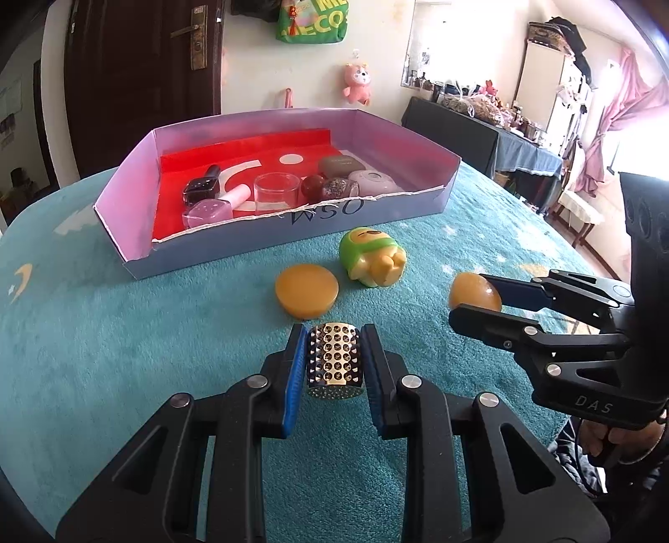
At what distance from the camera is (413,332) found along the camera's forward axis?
0.15 metres

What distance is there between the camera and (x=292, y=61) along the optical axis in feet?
3.11

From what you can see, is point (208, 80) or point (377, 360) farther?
point (208, 80)

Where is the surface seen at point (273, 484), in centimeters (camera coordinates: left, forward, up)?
(2.7, 8.4, -9.9)

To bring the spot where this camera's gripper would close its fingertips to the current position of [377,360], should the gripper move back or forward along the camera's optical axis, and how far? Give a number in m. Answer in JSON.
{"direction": "back", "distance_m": 0.041}

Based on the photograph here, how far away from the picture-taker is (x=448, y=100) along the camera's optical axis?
3.832ft

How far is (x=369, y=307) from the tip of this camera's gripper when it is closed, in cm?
4.4

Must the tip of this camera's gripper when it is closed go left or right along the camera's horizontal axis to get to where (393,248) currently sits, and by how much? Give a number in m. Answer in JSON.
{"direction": "right", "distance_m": 0.039}

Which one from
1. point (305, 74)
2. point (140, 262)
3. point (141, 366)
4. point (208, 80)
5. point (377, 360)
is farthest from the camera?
point (305, 74)

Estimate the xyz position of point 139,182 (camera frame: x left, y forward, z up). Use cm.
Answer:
(19.0, 19.2, 8.3)

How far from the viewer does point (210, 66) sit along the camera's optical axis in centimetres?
61.6

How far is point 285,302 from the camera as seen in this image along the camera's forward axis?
14.2cm

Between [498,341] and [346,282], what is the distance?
0.352 ft

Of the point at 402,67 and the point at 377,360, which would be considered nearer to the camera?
the point at 377,360

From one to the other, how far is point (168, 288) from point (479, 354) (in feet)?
0.71

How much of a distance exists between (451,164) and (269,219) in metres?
0.20

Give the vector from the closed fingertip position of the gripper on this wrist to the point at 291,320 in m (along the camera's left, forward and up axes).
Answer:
(0.024, 0.022, 0.002)

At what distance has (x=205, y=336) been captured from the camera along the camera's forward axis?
0.14 metres

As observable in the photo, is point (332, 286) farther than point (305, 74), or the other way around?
point (305, 74)

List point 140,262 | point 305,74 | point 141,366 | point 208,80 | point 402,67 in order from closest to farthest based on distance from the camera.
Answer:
point 141,366
point 140,262
point 208,80
point 305,74
point 402,67

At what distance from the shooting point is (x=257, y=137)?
0.32 m

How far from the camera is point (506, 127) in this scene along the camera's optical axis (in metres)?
1.19

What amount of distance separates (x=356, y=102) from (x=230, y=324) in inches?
56.17

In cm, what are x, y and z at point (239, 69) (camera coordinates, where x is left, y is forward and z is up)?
(42.8, 88.1, 91.6)

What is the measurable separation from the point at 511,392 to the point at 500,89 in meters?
2.43

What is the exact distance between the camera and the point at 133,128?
69.3 centimetres

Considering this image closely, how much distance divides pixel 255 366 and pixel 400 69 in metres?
1.65
